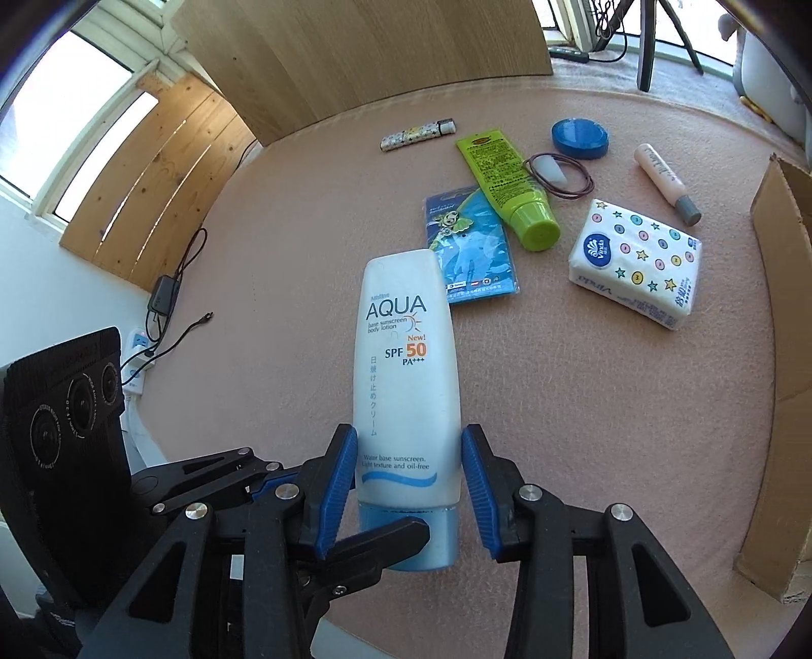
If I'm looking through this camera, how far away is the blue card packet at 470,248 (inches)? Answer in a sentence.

The distance between the lens and the blue card packet at 470,248 is 7.8 inches.

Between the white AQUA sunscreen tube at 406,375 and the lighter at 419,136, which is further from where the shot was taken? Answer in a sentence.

Of the lighter at 419,136 and the white AQUA sunscreen tube at 406,375, the one with the larger depth is the lighter.

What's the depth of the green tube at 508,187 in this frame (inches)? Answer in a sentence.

The green tube at 508,187 has a depth from the camera of 7.5 inches.

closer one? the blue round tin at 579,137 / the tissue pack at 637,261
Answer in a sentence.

When the blue round tin at 579,137 and the tissue pack at 637,261 are compared by distance to the camera, the closer is the tissue pack.

